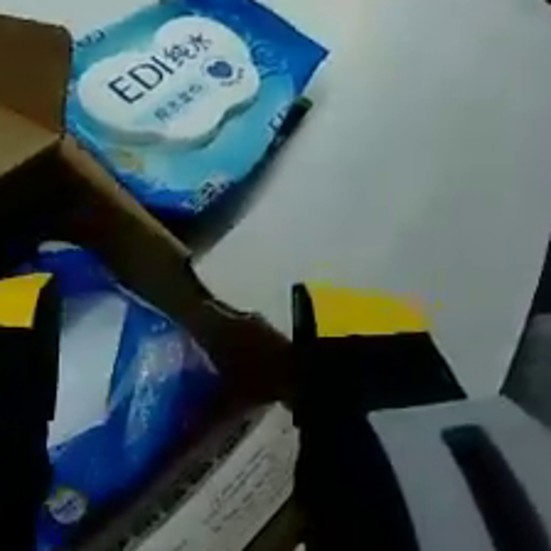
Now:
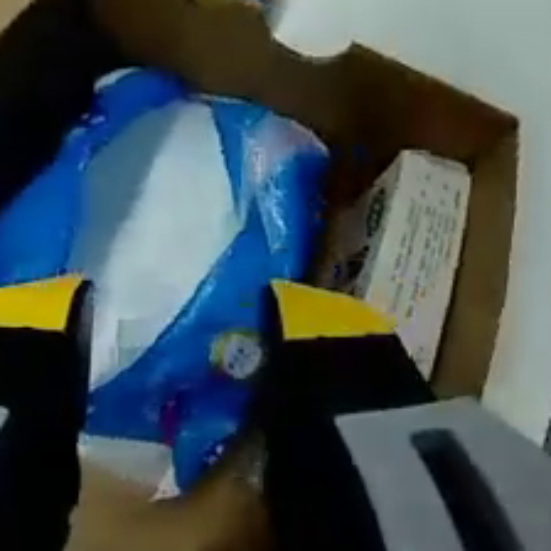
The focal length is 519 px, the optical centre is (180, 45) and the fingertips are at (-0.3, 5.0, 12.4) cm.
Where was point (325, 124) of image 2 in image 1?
[219, 355]
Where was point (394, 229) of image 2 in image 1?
[234, 464]
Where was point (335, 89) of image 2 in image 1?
[230, 339]
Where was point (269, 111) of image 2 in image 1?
[177, 327]
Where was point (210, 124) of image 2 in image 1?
[120, 321]
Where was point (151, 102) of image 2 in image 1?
[79, 283]
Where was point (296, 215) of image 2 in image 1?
[160, 420]
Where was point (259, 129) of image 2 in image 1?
[161, 338]
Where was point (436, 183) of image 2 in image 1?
[288, 439]
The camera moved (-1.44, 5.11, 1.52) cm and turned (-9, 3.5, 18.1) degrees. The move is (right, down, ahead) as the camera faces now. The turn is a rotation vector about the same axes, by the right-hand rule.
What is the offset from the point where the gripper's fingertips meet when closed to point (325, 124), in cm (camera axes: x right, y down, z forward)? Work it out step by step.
In image 1: (219, 355)
Lens distortion: too large to triangulate
Estimated depth ≈ 16.9 cm
Right of the camera ≈ 4.9 cm
Down from the camera ≈ 2.7 cm
From the fingertips = (right, down, depth) − fingertips = (4.9, 2.7, 16.9) − (-0.3, 5.0, 12.4) = (5.2, -2.3, 4.5) cm
Is that point where the fingertips would close? no
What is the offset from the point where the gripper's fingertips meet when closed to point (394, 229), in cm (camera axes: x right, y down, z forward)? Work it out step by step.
In image 1: (234, 464)
Lens distortion: too large to triangulate
Estimated depth ≈ 13.7 cm
Right of the camera ≈ 6.3 cm
Down from the camera ≈ 5.4 cm
From the fingertips = (right, down, depth) − fingertips = (6.3, 5.4, 13.7) − (-0.3, 5.0, 12.4) = (6.6, 0.4, 1.3) cm
Is that point where the fingertips would close? no
